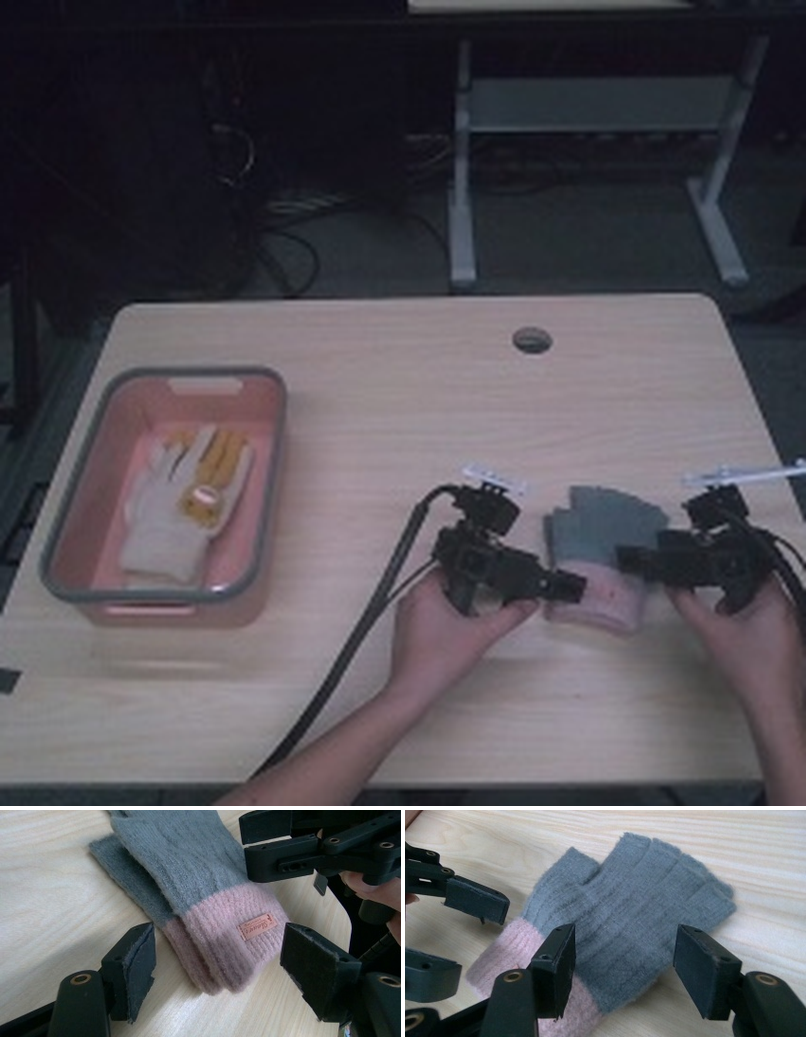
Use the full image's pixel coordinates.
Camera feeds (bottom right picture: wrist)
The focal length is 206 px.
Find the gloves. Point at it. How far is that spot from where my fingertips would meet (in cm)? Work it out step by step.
Where the fingertips would meet: pixel (621, 935), depth ≈ 11.2 cm
Gloves: pixel (641, 904), depth ≈ 13.9 cm
Ahead = object depth - fingertip depth = 13.9 - 11.2 = 2.7 cm
Right of the fingertips ≈ 1.6 cm
Down from the fingertips ≈ -1.9 cm
Distance = √(ahead² + right² + down²) = √(2.7² + 1.6² + (-1.9)²) = 3.7 cm
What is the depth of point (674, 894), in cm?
13.6
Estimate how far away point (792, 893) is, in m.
0.126
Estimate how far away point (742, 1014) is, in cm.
6.1
